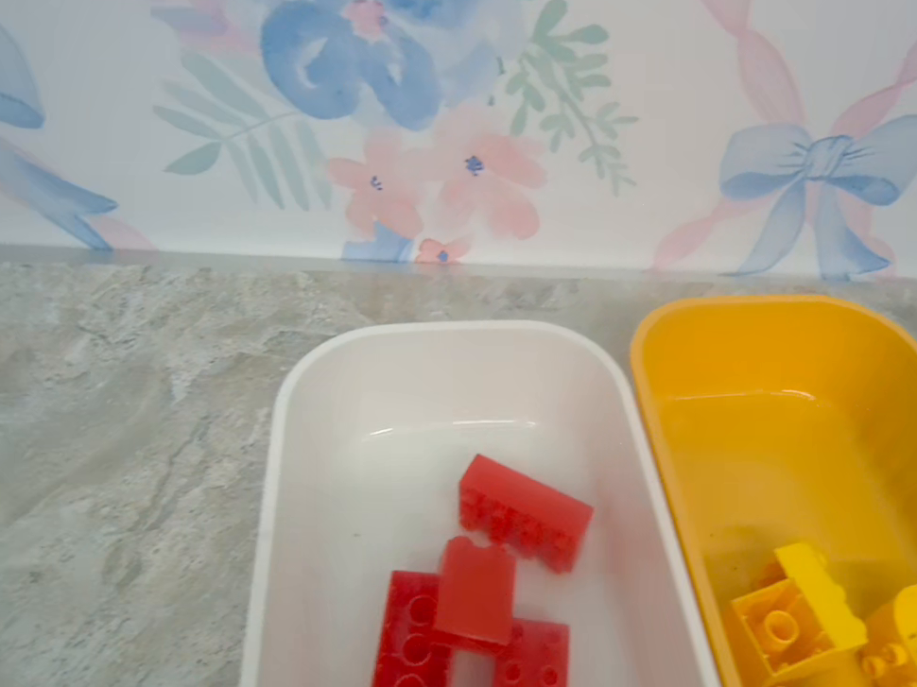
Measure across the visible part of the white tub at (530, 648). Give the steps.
Physical size ≈ 16.3 cm
Edge pixels: (244, 650), (707, 648)
Size in pixels = √((707 - 244)² + (650 - 648)²) = 463 px
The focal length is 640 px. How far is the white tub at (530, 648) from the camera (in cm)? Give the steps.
Depth = focal length × physical size / size in pixels = 640 × 16.3 / 463 = 22.5 cm
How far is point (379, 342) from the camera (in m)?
0.318
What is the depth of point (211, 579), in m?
0.302
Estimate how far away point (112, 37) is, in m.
0.359
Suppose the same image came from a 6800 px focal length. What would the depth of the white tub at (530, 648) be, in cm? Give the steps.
Depth = focal length × physical size / size in pixels = 6800 × 16.3 / 463 = 239.4 cm
